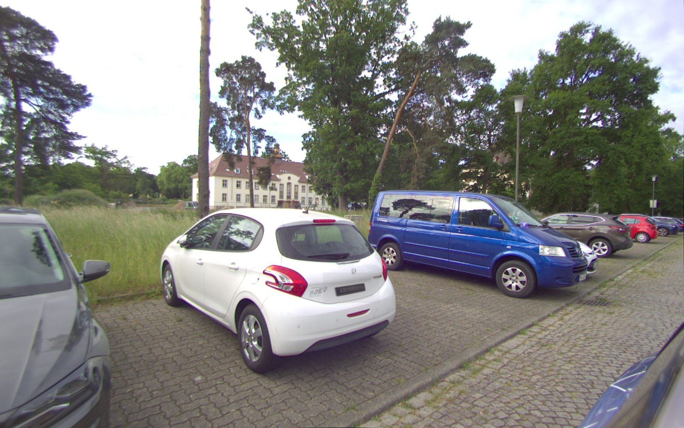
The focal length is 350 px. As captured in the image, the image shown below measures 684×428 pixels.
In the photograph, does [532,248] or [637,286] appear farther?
[637,286]

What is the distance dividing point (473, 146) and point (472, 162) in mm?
4420

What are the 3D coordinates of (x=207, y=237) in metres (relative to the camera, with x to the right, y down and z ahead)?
(-1.66, 0.33, 4.52)

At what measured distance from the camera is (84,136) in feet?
127

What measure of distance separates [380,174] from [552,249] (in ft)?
103

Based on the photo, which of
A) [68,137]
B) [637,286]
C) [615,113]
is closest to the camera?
[637,286]

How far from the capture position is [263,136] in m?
49.7

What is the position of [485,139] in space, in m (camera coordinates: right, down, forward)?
(18.86, -8.59, 45.16)

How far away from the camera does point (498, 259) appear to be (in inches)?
271

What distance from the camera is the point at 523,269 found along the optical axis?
257 inches

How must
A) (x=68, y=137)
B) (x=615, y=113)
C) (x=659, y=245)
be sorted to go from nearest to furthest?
(x=659, y=245) < (x=68, y=137) < (x=615, y=113)

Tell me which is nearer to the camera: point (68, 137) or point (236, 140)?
point (68, 137)

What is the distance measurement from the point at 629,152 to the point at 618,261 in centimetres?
4204

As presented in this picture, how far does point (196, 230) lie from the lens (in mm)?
4703

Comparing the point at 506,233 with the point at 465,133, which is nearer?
the point at 506,233

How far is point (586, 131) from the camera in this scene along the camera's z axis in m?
44.1

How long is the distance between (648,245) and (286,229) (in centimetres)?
2085

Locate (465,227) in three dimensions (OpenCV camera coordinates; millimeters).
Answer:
(2664, 344, 7351)

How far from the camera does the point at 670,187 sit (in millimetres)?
77455

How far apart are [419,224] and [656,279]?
5857mm

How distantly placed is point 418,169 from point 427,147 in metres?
2.77

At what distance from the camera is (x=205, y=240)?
4509 millimetres

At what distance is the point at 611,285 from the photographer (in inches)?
310
